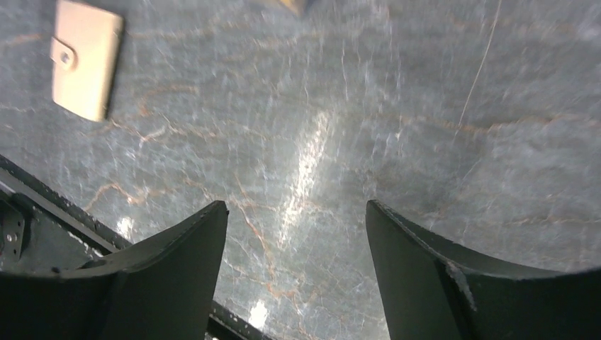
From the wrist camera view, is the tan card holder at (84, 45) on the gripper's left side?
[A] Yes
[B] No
A
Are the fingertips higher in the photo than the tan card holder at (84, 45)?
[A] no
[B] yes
A
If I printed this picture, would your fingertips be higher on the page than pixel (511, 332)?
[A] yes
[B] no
A
